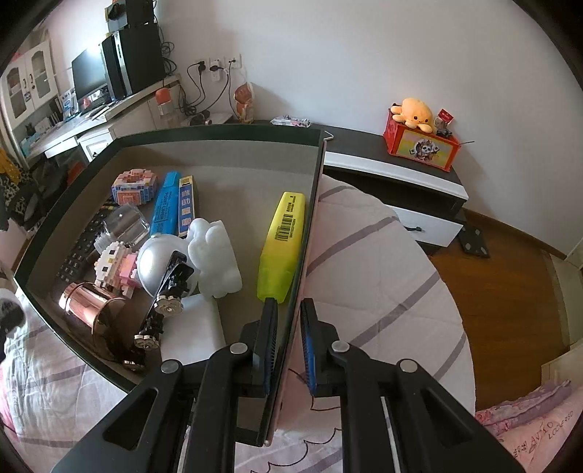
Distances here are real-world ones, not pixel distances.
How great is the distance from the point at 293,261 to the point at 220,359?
0.293 ft

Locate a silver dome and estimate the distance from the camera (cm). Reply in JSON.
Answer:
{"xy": [157, 266], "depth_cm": 11.9}

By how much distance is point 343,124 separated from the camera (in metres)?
0.959

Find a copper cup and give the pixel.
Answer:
(91,309)

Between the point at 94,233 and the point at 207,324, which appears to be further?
the point at 94,233

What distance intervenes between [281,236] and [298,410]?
0.116 metres

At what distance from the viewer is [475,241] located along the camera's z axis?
3.407 ft

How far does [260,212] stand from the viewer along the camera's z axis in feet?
0.640

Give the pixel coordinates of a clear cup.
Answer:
(126, 224)

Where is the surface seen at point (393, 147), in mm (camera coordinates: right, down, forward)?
(448, -429, 800)

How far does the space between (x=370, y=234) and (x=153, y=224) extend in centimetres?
18.7

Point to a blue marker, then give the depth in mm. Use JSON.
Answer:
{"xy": [166, 207], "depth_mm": 180}

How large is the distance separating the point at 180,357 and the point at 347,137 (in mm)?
1032

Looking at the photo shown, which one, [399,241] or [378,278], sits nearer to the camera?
[378,278]

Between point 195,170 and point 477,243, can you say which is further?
point 477,243

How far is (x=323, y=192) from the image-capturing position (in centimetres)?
21.3

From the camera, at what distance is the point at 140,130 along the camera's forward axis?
739 millimetres

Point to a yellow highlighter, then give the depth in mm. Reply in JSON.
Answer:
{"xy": [281, 247], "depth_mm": 152}

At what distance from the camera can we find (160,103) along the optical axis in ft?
2.331

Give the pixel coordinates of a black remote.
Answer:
[78, 251]

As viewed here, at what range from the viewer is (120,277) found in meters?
0.131

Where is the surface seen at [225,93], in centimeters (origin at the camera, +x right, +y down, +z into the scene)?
(-31.0, -78.4, 90.1)

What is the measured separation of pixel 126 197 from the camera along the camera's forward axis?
17.7cm
